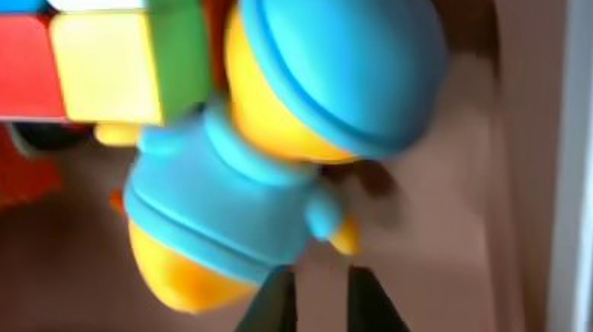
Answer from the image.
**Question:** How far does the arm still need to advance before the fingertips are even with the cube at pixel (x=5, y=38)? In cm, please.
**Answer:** Roughly 2.8 cm

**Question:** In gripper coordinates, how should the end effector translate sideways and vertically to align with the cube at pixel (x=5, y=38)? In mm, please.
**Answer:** 67 mm left, 41 mm up

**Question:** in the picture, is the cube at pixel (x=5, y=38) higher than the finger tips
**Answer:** Yes

